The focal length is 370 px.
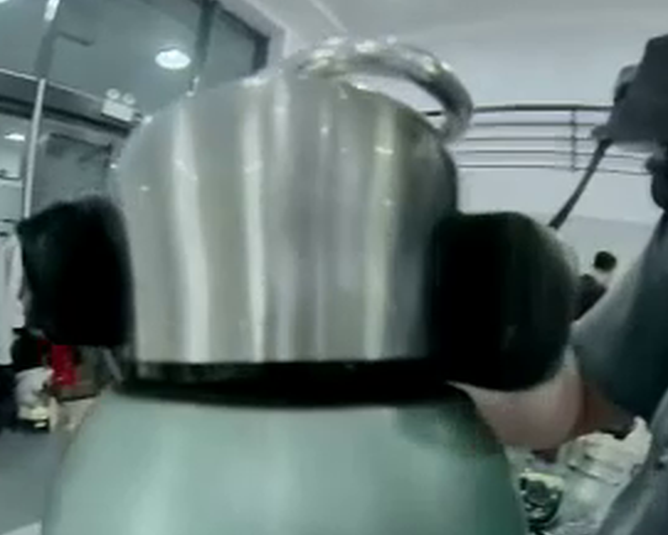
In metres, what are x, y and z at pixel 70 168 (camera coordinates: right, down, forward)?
(-2.209, -0.962, 2.793)

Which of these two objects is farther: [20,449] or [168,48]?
[168,48]

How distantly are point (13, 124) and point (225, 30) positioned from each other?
2.944 m

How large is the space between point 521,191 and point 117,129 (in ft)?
14.243

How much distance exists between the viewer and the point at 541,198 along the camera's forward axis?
4242 millimetres

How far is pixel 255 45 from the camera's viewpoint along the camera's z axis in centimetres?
486.3

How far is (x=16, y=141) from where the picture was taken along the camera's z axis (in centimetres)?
237.6

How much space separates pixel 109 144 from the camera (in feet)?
10.100

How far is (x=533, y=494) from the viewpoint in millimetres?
1941

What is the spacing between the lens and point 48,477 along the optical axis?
1.511m

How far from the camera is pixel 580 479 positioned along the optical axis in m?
2.565

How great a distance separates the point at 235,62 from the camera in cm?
457.4

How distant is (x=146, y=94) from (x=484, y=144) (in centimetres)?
388.9

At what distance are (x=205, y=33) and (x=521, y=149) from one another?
12.772ft

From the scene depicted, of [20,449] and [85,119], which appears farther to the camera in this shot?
[85,119]

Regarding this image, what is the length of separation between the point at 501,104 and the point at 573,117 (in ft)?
2.784

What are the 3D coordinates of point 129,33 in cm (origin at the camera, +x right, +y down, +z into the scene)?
(-190.8, -245.8, 325.9)

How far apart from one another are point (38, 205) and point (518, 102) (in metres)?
5.124

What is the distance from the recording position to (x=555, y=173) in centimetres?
418.8

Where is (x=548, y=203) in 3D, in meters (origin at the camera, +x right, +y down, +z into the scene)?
(2.450, -0.804, 4.190)
